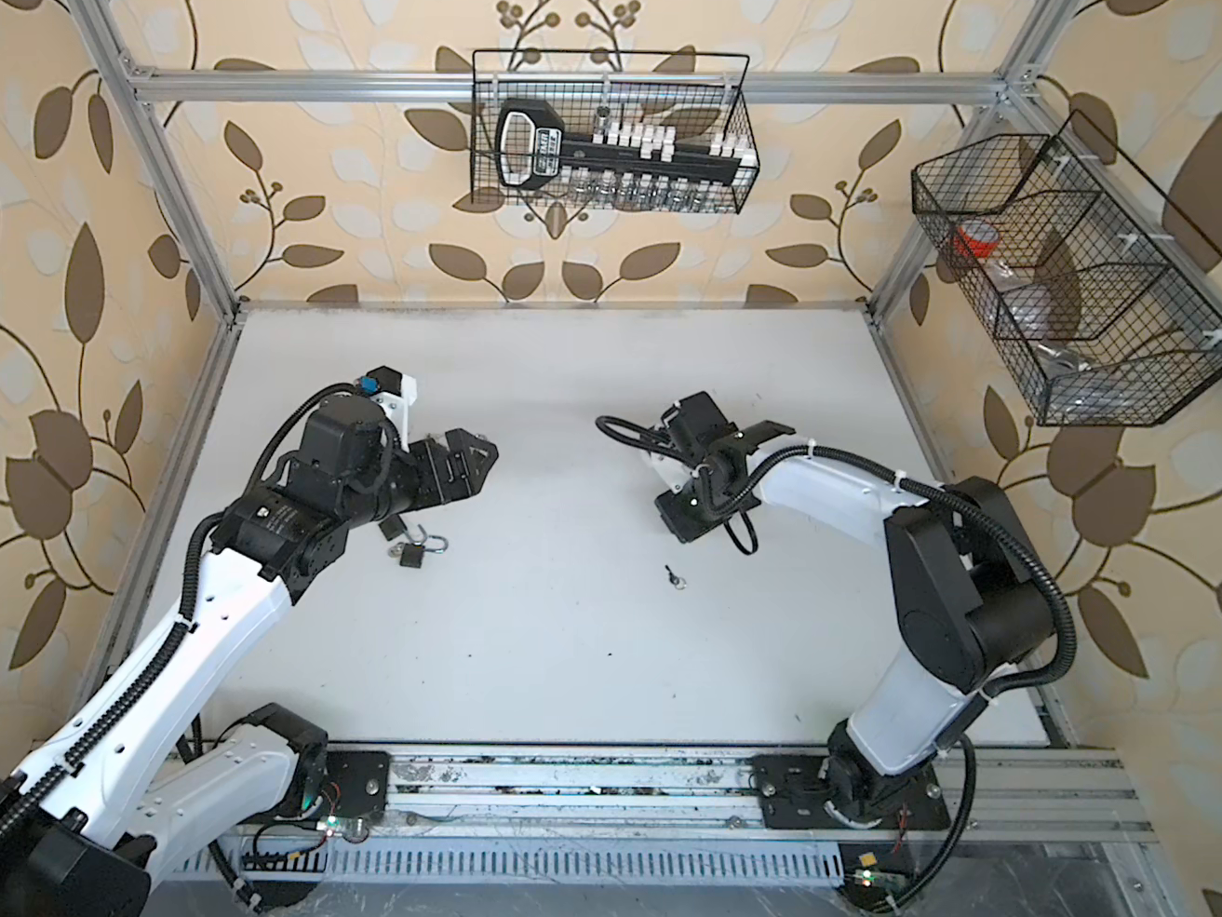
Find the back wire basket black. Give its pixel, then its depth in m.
(553, 131), 0.840 m
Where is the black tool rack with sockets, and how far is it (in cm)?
(629, 164), 84.5 cm
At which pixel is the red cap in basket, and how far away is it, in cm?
(973, 234), 89.1 cm
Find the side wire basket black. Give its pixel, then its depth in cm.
(1106, 307), 74.3 cm
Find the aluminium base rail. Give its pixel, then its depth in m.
(515, 792), 0.761 m
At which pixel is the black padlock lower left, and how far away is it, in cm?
(411, 556), 92.5 cm
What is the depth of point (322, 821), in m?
0.73
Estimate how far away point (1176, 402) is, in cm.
66.5
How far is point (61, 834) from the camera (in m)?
0.38
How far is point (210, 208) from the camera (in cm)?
111.5
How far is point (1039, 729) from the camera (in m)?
0.79
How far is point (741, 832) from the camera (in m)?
0.73
